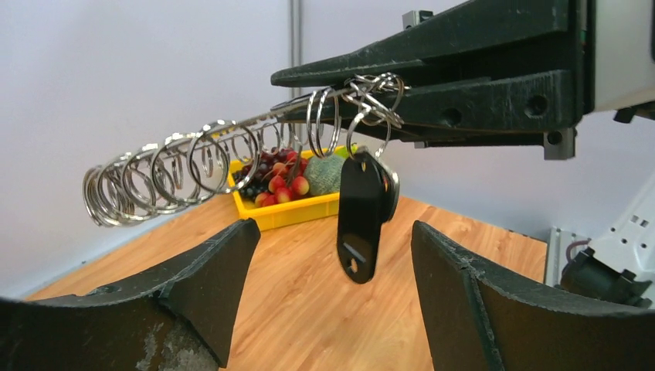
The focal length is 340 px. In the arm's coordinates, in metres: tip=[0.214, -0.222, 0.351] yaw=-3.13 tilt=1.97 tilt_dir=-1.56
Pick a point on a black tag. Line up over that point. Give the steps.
Black tag: pixel (362, 185)
Where the gripper would land: below the picture
Gap right in the picture: about 0.011 m
Gap up in the picture: about -0.021 m, after correcting for the viewing angle (in raw pixels, the point is above the landing spot)
Picture right, in the arm's axes = (cos(yaw), sin(yaw)) = (cos(-3.13), sin(-3.13)) = (-1.000, -0.012)
Picture up, in the arm's axes = (-sin(yaw), cos(yaw)) = (0.012, -1.000)
Move = gap right * picture right + gap up * picture up = 0.011 * (-1.000, -0.012) + (-0.021) * (0.012, -1.000) = (-0.011, 0.021) m
Goal = tip + move = (0.214, -0.222) + (-0.011, 0.021) = (0.203, -0.201) m
Length of the move = sqrt((-0.011)^2 + 0.021^2) = 0.024 m
Lined up already (within 0.02 m)? 0.024 >= 0.02, so no
